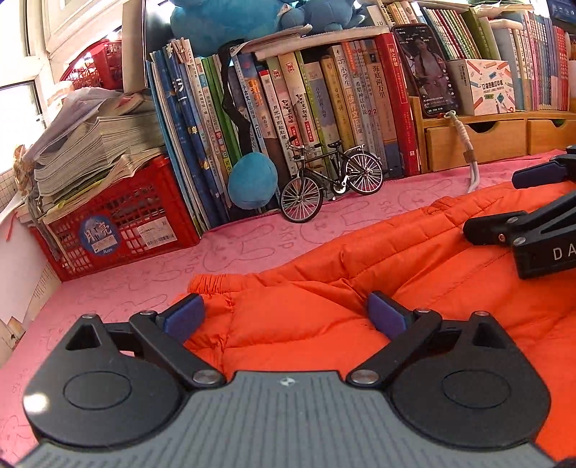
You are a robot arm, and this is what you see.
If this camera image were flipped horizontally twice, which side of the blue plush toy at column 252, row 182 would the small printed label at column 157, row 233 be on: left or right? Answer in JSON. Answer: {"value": "left"}
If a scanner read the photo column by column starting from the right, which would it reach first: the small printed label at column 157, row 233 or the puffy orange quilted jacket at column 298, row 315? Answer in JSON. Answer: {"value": "the puffy orange quilted jacket"}
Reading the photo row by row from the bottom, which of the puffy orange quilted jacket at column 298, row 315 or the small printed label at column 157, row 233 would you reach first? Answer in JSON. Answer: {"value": "the puffy orange quilted jacket"}
